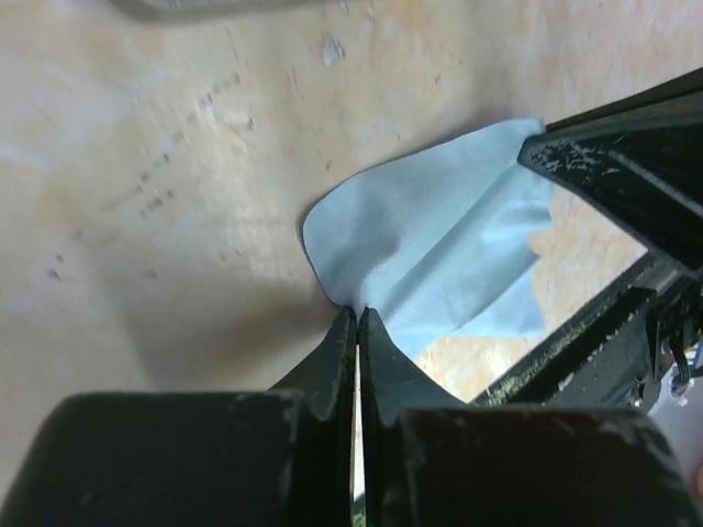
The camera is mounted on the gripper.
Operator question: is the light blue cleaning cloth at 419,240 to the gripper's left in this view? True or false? false
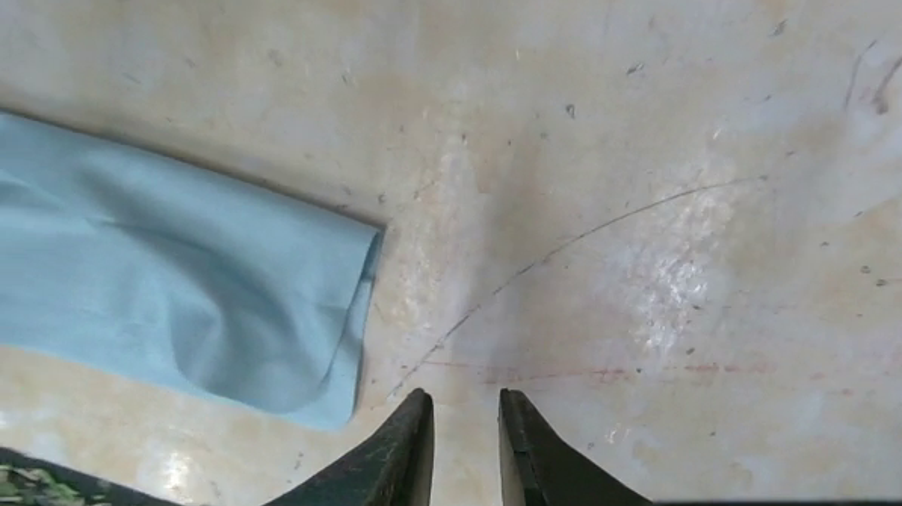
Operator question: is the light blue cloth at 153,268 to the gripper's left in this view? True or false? true
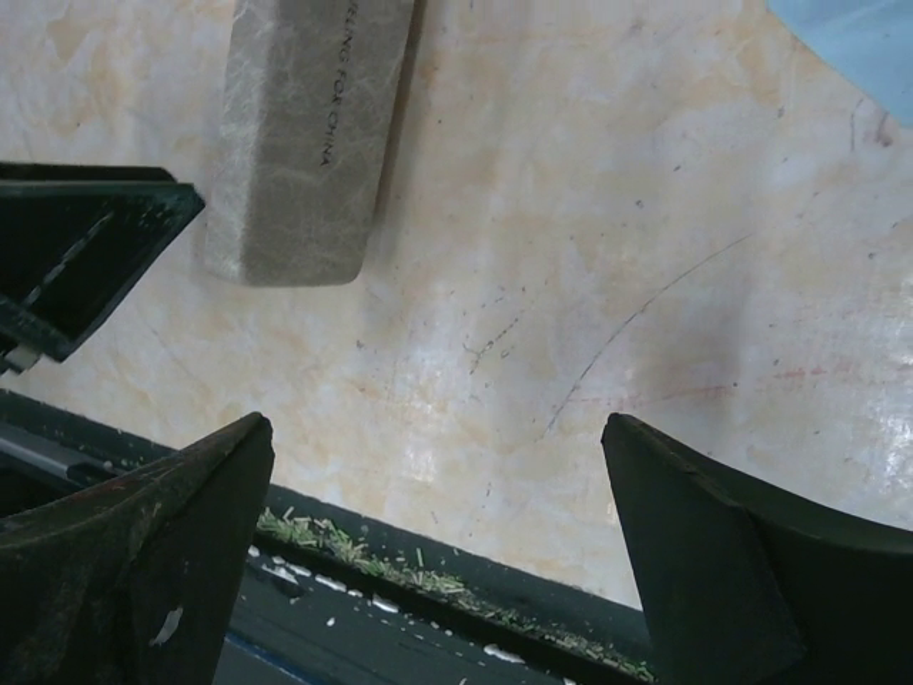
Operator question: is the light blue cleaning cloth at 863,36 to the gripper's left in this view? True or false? false
